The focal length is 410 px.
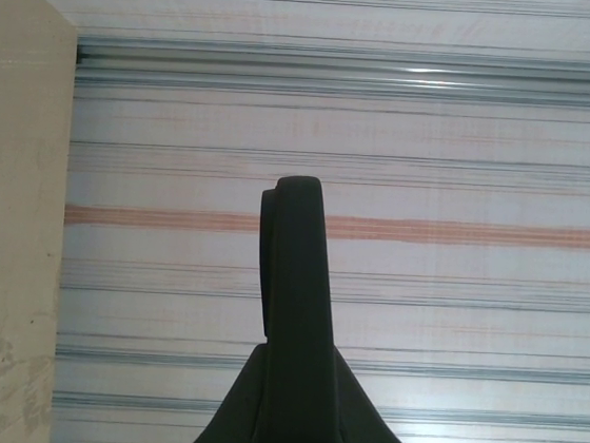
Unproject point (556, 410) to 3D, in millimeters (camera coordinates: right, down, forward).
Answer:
(429, 310, 675)

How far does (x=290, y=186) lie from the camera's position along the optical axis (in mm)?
94

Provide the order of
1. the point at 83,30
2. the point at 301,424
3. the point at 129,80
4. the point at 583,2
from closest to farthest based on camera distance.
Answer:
the point at 301,424 < the point at 583,2 < the point at 83,30 < the point at 129,80

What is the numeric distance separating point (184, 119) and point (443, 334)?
0.550 metres

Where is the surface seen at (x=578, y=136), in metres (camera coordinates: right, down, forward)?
(0.473, -0.141, 0.685)

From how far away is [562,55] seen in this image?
61.0 cm

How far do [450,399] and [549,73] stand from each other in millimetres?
547

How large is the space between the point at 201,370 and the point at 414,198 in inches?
17.54

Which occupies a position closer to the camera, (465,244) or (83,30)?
(83,30)

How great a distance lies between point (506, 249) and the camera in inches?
26.74

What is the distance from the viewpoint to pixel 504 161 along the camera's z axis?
26.83 inches

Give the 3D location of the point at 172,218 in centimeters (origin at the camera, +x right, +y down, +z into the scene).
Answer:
(-20.0, -0.4, 66.6)

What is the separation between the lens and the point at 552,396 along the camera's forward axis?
676 millimetres

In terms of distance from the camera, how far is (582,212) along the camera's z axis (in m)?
0.683

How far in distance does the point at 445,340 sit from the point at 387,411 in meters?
0.150

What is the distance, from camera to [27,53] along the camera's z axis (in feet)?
1.610

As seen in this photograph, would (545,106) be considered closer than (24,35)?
No

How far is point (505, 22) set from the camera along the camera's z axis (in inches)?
20.81

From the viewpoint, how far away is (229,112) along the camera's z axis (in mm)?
671

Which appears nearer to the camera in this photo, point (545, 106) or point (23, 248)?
point (23, 248)

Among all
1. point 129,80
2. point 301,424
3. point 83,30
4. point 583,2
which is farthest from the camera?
point 129,80

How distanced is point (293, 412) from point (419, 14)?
56.2cm

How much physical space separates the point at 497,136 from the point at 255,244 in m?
0.438
